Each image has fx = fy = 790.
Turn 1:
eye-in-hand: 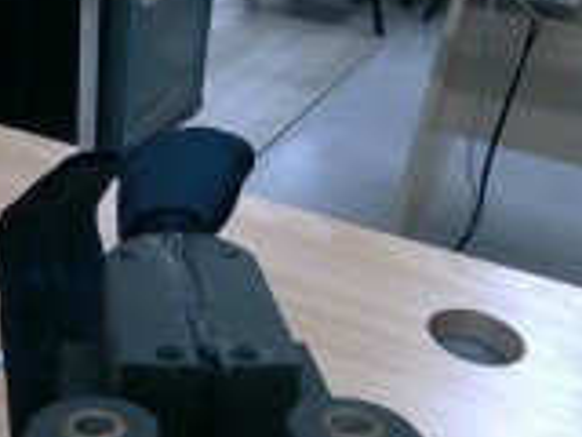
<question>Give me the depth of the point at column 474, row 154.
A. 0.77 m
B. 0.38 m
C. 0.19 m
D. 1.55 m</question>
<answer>D. 1.55 m</answer>
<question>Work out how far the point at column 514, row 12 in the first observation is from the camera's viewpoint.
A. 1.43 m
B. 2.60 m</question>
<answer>A. 1.43 m</answer>
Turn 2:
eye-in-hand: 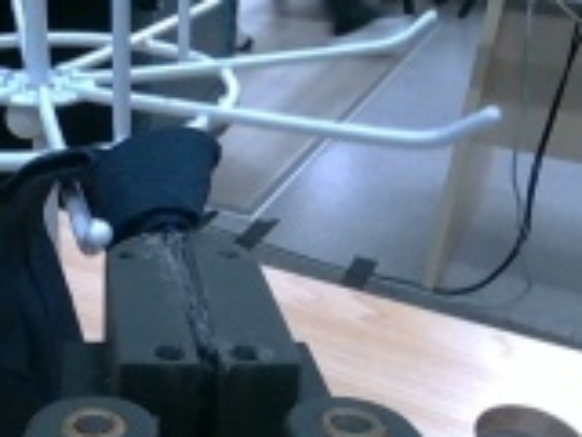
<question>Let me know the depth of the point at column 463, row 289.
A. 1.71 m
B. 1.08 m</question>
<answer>A. 1.71 m</answer>
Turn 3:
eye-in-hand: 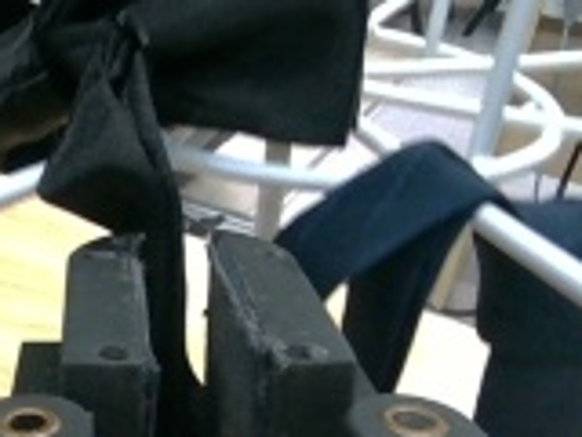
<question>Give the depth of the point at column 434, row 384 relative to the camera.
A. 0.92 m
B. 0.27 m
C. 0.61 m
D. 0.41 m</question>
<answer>D. 0.41 m</answer>
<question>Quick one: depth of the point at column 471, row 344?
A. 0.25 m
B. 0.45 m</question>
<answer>B. 0.45 m</answer>
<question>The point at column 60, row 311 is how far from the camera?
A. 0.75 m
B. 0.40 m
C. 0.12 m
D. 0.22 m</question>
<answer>B. 0.40 m</answer>
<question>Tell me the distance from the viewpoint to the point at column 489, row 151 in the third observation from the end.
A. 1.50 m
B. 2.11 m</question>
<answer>A. 1.50 m</answer>
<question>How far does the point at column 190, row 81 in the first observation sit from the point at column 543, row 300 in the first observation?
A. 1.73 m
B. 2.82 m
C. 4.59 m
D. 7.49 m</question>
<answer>A. 1.73 m</answer>
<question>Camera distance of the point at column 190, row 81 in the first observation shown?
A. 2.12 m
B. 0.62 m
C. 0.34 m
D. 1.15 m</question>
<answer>A. 2.12 m</answer>
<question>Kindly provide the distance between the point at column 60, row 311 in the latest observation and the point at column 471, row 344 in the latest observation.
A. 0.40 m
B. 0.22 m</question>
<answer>B. 0.22 m</answer>
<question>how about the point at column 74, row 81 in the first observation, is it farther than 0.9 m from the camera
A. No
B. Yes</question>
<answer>B. Yes</answer>
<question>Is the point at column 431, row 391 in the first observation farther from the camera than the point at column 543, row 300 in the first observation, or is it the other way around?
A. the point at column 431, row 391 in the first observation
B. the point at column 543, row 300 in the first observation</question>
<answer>B. the point at column 543, row 300 in the first observation</answer>
